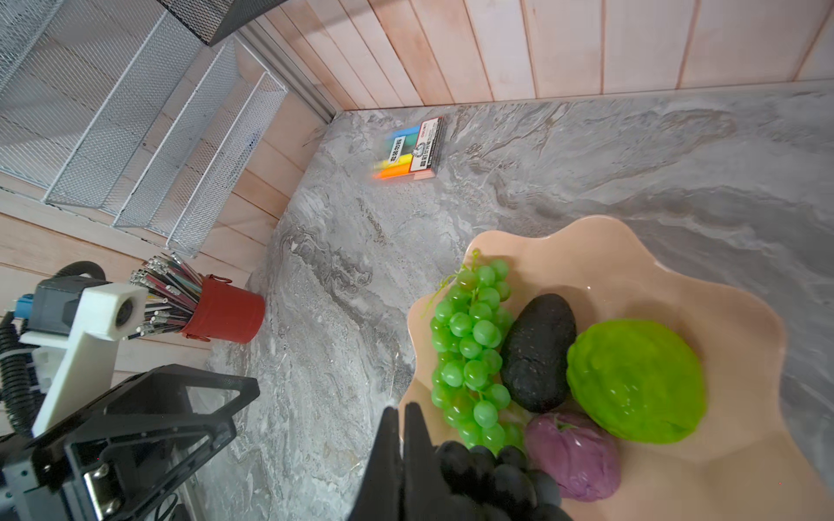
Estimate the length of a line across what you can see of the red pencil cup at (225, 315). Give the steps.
True size ≈ 11.0 cm
Edge pixels: (197, 303), (257, 330)
Size in the image = sqrt((257 - 197)^2 + (330 - 303)^2) = 66 px
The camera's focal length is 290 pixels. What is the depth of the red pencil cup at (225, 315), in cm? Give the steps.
Depth = focal length * true size / size in the image = 290 * 11.0 / 66 = 48.3 cm
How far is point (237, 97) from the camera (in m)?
0.56
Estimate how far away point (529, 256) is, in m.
0.27
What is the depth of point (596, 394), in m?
0.19
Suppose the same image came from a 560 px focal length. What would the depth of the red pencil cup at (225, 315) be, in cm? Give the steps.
Depth = focal length * true size / size in the image = 560 * 11.0 / 66 = 93.3 cm
